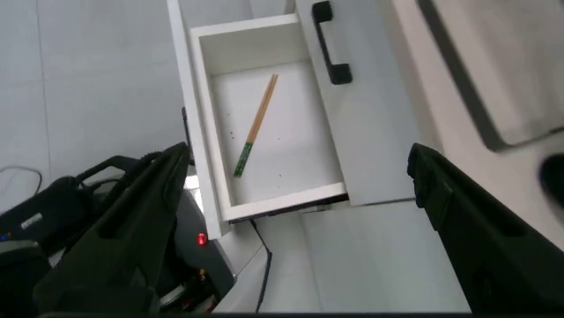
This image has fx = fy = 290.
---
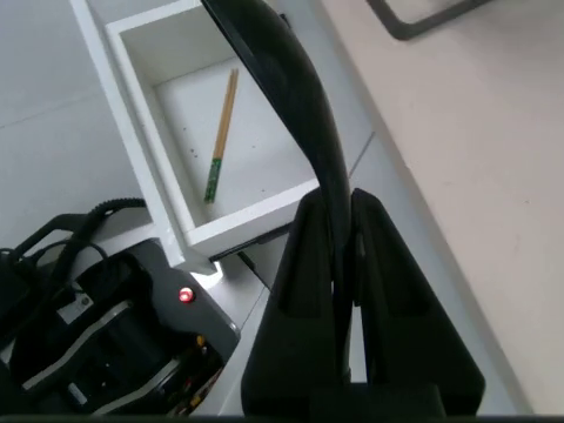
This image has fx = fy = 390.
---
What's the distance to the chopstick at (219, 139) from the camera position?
63.6 cm
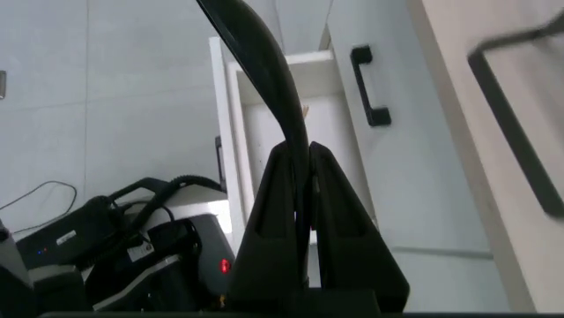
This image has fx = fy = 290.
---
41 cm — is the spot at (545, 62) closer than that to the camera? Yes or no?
yes
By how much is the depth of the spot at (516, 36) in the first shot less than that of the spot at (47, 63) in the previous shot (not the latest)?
89.1 cm
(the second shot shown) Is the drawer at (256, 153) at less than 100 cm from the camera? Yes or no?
yes
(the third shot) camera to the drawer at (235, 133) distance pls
47.3 cm
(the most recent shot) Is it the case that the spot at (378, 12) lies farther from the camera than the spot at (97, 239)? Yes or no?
no
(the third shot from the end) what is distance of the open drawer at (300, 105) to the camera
60.9 cm
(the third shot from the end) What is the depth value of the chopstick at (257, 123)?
59.7 cm
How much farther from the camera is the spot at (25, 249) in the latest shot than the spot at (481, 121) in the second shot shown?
43.0 cm
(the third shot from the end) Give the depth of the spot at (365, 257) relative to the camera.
39.0 cm
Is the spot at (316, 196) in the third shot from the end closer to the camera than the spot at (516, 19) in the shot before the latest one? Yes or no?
no
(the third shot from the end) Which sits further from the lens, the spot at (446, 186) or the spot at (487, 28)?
the spot at (487, 28)
